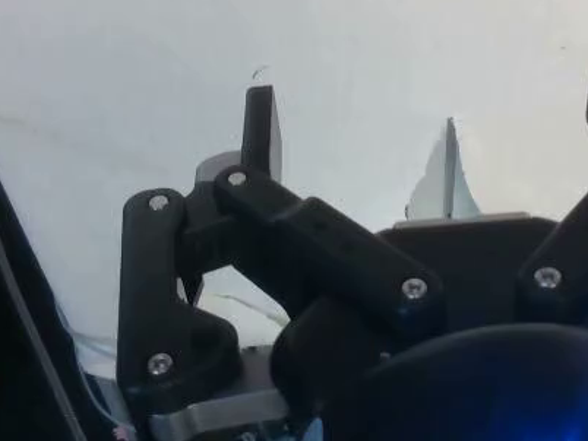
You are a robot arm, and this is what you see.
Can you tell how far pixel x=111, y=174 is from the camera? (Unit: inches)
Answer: about 29.9 inches
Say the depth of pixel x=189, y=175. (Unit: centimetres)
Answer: about 75.9 centimetres
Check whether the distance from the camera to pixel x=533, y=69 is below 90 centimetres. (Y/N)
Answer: Y
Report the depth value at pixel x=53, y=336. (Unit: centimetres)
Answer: about 98.0 centimetres
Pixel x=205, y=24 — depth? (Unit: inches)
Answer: about 25.3 inches
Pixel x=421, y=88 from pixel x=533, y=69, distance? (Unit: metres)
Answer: about 0.083 metres
